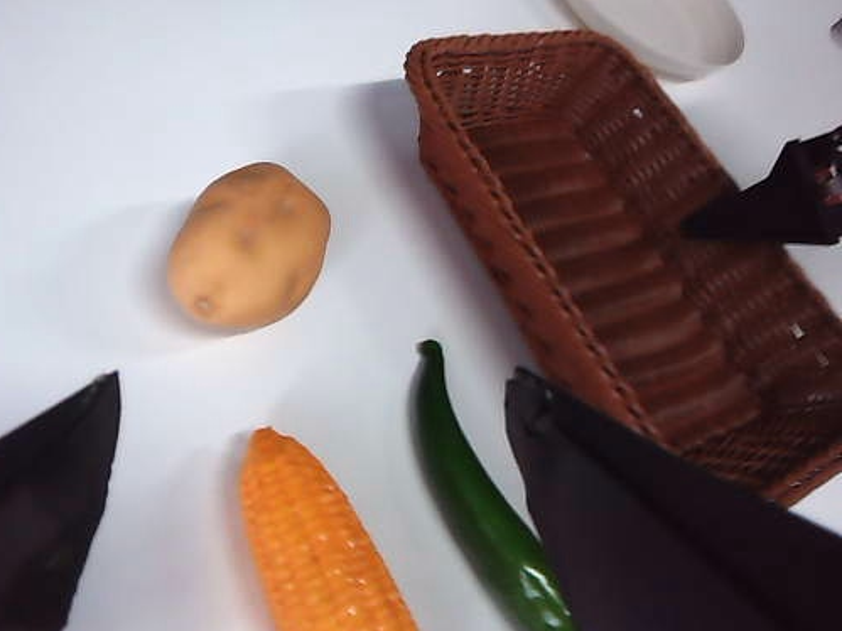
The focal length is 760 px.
which object is farther from the fingertips, the corn or the potato? just the name please. The potato.
Which is the farther of the basket located at (x=555, y=174) and the cucumber from the gripper's fingertips? The basket.
